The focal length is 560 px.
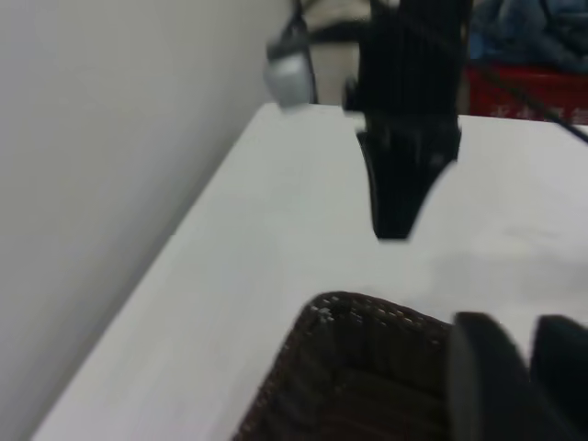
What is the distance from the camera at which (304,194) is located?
804 millimetres

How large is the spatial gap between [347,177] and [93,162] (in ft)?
1.15

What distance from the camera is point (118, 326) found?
0.74m

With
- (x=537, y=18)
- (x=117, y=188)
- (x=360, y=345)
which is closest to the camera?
(x=360, y=345)

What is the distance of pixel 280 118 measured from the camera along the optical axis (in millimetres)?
911

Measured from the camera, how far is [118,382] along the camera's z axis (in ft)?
2.26

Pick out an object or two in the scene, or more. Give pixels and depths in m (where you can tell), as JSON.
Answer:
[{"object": "black basket", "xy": [349, 367], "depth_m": 0.605}, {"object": "red crate", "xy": [528, 91]}]

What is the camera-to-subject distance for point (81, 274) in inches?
31.09

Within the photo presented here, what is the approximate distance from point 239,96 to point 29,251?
50.7 cm

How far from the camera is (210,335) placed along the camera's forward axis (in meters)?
0.70

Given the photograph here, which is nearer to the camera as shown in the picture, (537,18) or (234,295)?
(234,295)

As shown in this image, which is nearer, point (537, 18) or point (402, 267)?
point (402, 267)

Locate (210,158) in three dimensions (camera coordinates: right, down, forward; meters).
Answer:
(-0.161, -0.126, 1.018)

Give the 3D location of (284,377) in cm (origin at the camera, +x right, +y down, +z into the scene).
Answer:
(-1.5, 14.0, 52.8)

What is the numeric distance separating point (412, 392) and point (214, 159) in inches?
23.85

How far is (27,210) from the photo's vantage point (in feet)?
2.26

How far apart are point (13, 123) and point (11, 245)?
14.5 centimetres

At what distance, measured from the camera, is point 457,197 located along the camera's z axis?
29.30 inches
